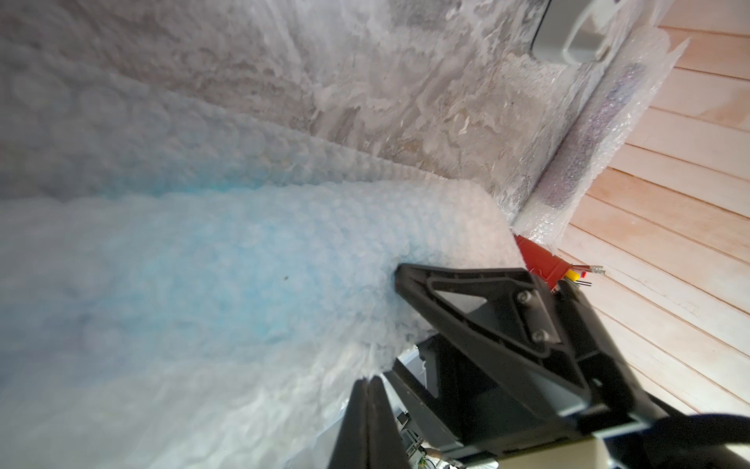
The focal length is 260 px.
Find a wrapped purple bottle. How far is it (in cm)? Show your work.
Location: (589, 133)
Edges: (576, 121), (618, 148)
Size in the image = sqrt((618 - 576)**2 + (148 - 121)**2) = 50 px
True size ~ 7.1 cm
Depth = focal length * true size / size in the image = 260 * 7.1 / 50 = 36.9 cm
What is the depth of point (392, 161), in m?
0.167
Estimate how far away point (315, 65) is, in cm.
10.6
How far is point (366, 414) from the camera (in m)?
0.075
